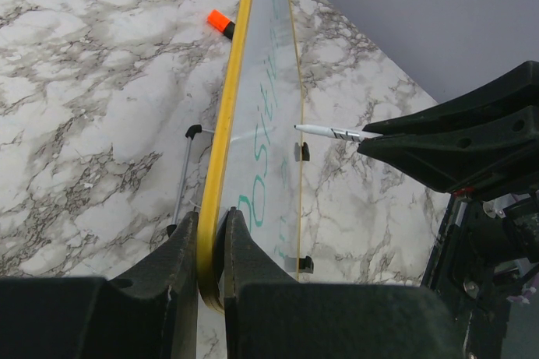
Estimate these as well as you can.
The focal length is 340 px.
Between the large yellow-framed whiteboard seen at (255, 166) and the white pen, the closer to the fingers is the large yellow-framed whiteboard.
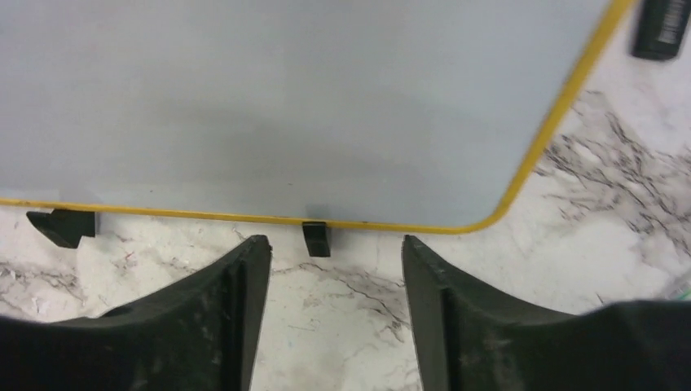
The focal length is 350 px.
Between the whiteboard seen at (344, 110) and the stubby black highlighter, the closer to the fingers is the whiteboard.
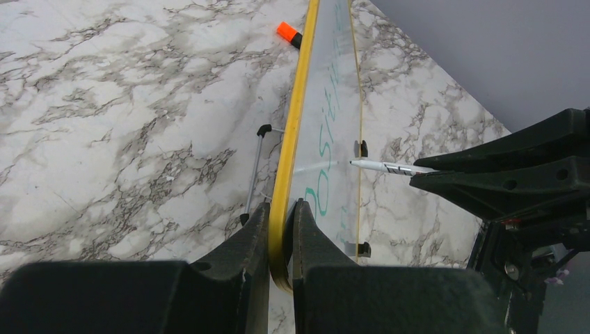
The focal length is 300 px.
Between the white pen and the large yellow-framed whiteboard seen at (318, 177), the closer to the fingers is the large yellow-framed whiteboard.
